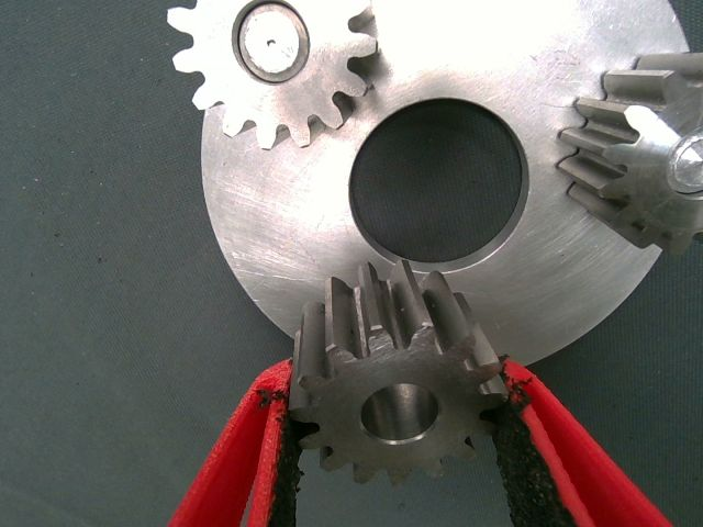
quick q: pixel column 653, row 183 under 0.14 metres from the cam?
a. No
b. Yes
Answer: b.
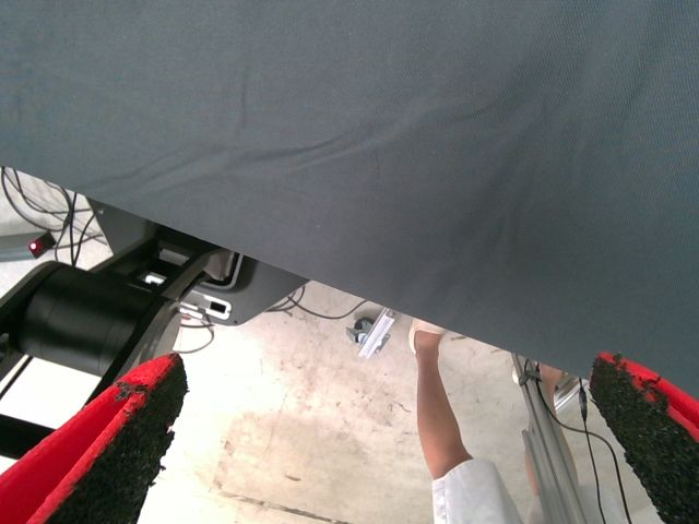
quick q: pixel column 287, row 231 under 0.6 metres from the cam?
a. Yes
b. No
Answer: a.
